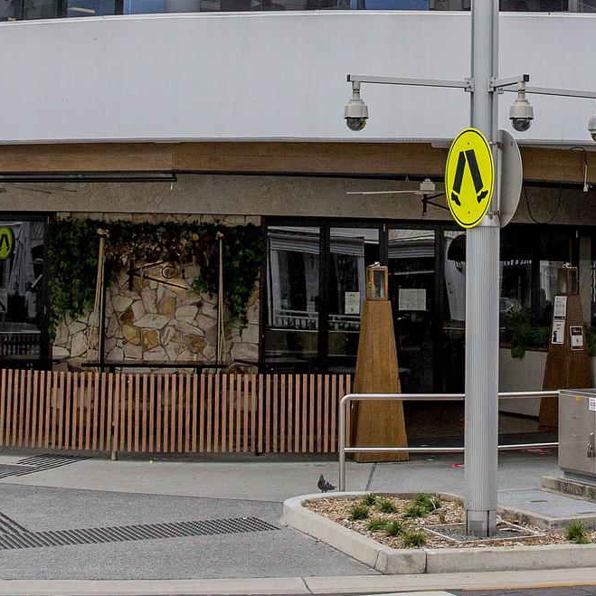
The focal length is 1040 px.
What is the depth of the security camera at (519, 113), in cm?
873.4
